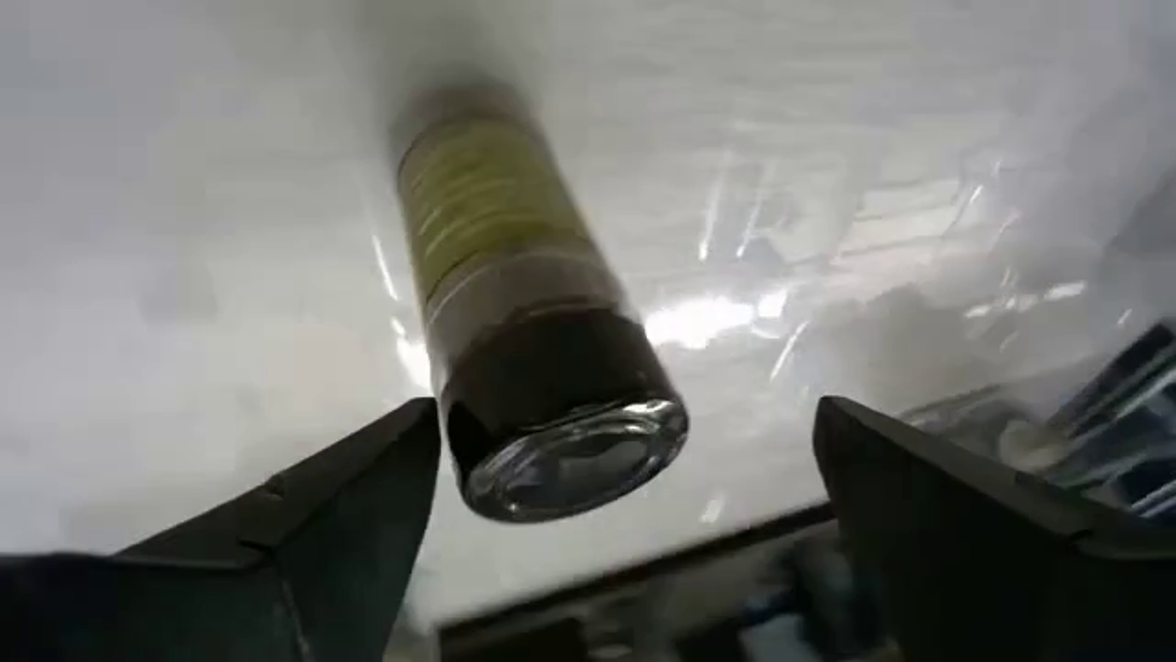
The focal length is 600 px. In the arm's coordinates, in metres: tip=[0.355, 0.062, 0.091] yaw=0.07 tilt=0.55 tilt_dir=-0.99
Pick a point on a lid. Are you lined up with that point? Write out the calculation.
Lid: at (559, 433)
Spot straight below the gripper: (639, 433)
Error right in the image ≈ -0.015 m
Error up in the image ≈ 0.013 m
Image right, in the arm's axes = (cos(yaw), sin(yaw)) = (cos(0.07), sin(0.07)) = (0.998, 0.070)
Image up, in the arm's axes = (-sin(yaw), cos(yaw)) = (-0.070, 0.998)
Move = error right × image right + error up × image up = -0.015 × (0.998, 0.070) + 0.013 × (-0.070, 0.998) = (-0.016, 0.012) m
Goal = tip + move = (0.355, 0.062) + (-0.016, 0.012) = (0.339, 0.074) m
Distance to move = √((-0.016)² + 0.012²) = 0.02000 m
Lined up (within 0.02 m)? 0.02000 ≥ 0.02, so no
